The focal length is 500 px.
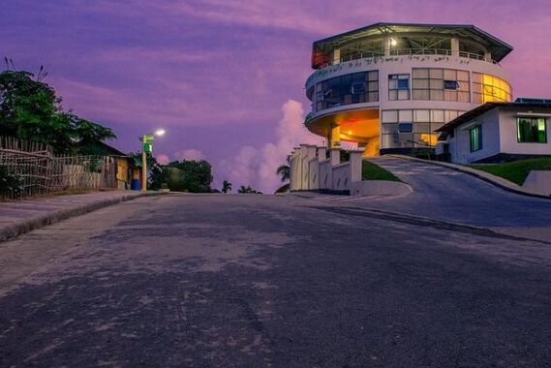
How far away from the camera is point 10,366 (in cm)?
258

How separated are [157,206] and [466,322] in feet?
36.7

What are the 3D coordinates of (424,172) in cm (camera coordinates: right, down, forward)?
(732, -55, 2408)

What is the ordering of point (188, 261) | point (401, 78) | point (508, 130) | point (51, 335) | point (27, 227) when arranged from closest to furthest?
point (51, 335) < point (188, 261) < point (27, 227) < point (508, 130) < point (401, 78)

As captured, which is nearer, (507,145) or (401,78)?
(507,145)

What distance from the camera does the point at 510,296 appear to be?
3680 mm

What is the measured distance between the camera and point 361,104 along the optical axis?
44562 millimetres

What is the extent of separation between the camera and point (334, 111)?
46.3m

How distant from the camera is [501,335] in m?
2.82

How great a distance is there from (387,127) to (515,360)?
4267 cm

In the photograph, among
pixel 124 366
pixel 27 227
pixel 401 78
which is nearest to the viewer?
pixel 124 366

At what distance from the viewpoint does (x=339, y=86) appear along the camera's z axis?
46301mm

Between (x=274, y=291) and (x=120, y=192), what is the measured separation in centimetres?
2035

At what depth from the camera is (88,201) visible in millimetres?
13279

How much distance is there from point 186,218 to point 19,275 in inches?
190

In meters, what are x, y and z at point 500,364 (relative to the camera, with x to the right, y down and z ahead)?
(1.11, 0.89, 2.43)

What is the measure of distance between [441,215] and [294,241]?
608cm

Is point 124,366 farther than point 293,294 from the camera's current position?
No

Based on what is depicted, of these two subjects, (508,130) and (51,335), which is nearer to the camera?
(51,335)

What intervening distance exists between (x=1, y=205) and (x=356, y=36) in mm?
40998

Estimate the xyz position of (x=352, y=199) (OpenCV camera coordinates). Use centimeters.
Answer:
(255, 51, 1633)

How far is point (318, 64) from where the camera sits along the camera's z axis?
53.1 meters

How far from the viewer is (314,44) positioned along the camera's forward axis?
4993 cm
